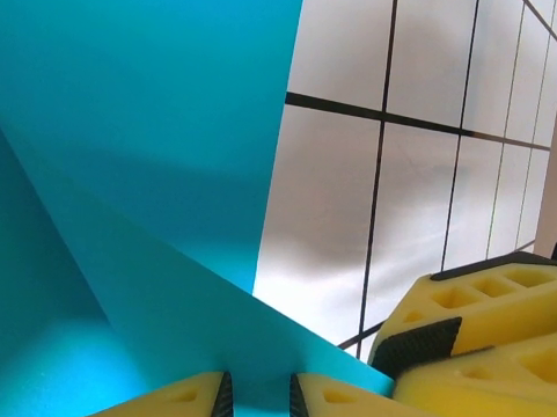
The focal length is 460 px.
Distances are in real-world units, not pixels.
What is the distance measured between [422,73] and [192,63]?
0.144 meters

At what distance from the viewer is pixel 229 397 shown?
0.289 ft

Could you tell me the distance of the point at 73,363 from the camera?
0.332 feet

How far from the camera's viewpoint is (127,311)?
97 millimetres

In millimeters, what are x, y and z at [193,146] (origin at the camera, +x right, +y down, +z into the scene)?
(-22, -16, 121)

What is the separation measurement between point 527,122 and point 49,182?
416mm

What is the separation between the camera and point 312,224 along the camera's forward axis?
0.170m

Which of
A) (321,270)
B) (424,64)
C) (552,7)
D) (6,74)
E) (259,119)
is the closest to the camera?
(6,74)

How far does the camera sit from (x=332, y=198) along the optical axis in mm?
178

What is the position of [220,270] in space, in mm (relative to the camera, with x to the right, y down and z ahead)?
(-17, 18, 135)

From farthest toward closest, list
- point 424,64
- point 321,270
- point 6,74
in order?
point 424,64
point 321,270
point 6,74

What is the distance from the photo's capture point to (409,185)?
0.233 m

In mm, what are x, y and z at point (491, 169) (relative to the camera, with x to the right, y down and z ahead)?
(156, -28, 344)

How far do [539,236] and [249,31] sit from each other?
0.549 m

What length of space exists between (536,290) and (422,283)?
29 millimetres

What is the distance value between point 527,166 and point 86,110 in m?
0.433

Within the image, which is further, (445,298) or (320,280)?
(320,280)

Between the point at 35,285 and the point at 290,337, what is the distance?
0.177ft

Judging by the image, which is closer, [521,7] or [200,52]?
[200,52]

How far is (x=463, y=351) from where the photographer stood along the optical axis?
114 millimetres

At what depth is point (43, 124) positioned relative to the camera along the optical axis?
90 millimetres

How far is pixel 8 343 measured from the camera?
0.089 meters

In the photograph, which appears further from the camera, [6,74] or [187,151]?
[187,151]
